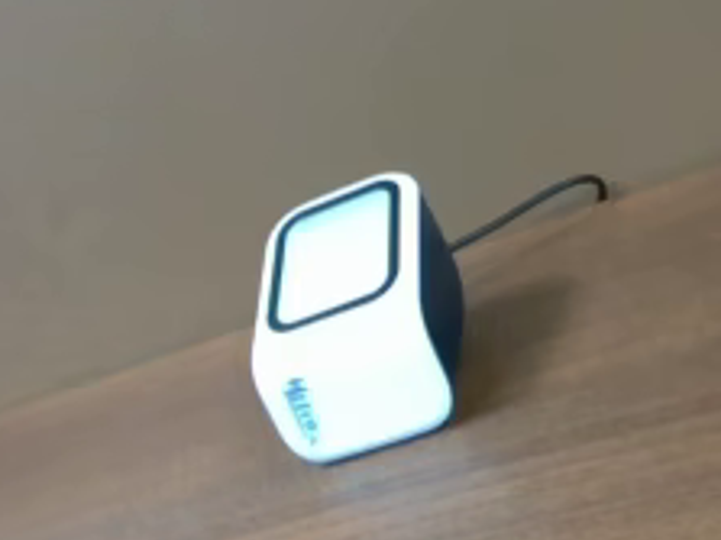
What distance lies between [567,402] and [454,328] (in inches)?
3.14

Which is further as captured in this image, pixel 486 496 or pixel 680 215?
pixel 680 215

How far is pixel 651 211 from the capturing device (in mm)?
564

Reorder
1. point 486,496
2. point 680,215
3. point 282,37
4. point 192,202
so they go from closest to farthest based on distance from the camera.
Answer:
1. point 486,496
2. point 680,215
3. point 282,37
4. point 192,202

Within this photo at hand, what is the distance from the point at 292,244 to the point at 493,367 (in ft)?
0.393

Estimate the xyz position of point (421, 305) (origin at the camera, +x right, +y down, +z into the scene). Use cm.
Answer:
(2.9, 1.6, 47.3)

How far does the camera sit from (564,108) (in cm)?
58.8

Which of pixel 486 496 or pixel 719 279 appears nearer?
pixel 486 496

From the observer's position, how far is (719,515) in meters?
0.340

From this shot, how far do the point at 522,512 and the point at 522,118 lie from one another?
0.272 metres

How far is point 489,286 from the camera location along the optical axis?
1.926 ft

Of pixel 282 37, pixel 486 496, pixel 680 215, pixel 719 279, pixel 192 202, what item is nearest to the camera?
pixel 486 496

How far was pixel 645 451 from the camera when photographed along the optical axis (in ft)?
1.286

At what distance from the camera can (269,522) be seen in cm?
48.7

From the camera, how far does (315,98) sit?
2.052 ft

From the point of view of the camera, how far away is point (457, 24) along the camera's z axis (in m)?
0.582

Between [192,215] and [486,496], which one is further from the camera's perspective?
[192,215]

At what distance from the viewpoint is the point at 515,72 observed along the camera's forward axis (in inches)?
23.09

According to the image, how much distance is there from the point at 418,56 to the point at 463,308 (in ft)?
0.470

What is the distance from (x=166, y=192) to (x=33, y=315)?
152 millimetres

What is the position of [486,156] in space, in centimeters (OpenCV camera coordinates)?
(7.6, -6.6, 61.5)

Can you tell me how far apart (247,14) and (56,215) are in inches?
7.81

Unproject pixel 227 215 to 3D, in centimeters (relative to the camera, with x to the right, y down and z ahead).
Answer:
(-8.0, -3.3, 68.0)
